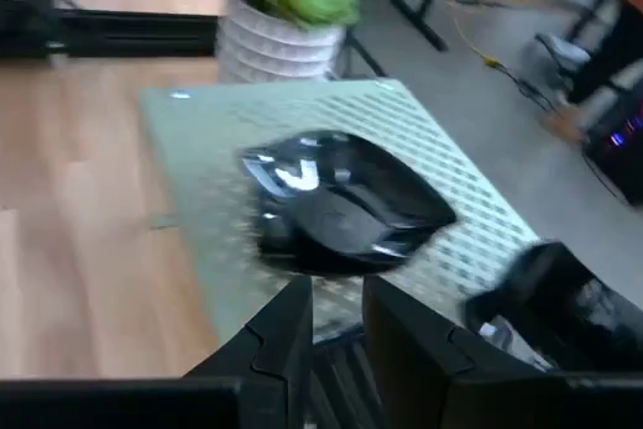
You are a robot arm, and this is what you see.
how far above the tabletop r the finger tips About 75 millimeters.
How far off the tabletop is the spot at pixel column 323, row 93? About 0 millimeters.
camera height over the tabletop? About 165 millimeters.
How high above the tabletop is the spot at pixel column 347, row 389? About 19 millimeters.
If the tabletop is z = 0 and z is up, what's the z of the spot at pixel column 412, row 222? About 30 millimeters.
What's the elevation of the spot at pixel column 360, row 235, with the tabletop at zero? About 27 millimeters.
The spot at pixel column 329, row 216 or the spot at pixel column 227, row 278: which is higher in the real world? The spot at pixel column 329, row 216.
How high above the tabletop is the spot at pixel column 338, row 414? About 18 millimeters.
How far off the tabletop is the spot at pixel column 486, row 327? About 28 millimeters.
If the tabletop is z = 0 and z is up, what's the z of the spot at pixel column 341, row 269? About 20 millimeters.
